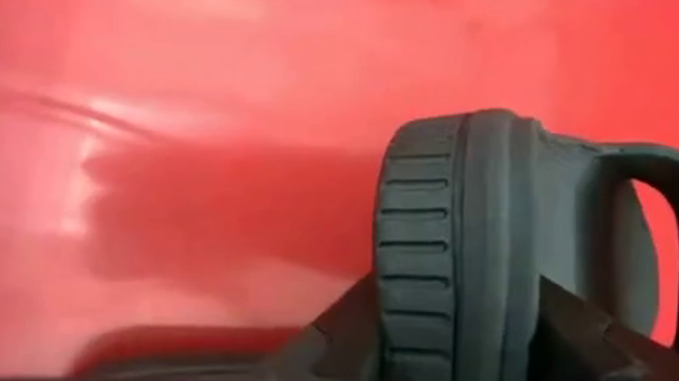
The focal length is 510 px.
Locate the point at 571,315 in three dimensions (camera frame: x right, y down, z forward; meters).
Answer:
(0.035, 0.019, 0.073)

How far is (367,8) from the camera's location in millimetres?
219

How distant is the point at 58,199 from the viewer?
193mm

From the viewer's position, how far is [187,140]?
0.204 metres

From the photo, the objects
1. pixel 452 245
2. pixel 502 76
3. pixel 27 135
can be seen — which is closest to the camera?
pixel 452 245

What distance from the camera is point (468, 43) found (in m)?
0.231

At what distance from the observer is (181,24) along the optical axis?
0.201m

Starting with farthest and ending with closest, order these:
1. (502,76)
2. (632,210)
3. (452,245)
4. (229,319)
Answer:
(502,76) > (229,319) > (632,210) > (452,245)

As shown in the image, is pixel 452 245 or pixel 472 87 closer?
pixel 452 245

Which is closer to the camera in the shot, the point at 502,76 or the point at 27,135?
the point at 27,135

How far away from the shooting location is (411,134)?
8.6 cm

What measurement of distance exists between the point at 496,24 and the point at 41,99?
0.619 ft

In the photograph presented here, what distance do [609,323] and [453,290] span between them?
0.023 m

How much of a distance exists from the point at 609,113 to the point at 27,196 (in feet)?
0.849

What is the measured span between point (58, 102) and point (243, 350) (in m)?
0.115

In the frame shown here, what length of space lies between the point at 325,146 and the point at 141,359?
0.108 metres

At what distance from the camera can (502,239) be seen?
0.071 m

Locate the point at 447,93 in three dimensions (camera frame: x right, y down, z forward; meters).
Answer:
(0.050, -0.045, 0.230)

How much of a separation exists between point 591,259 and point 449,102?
0.103m

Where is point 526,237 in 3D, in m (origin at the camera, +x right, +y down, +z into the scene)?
(0.027, 0.007, 0.072)

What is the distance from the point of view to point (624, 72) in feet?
0.821

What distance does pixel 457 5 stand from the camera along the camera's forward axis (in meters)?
0.229

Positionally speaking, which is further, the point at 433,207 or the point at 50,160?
the point at 50,160
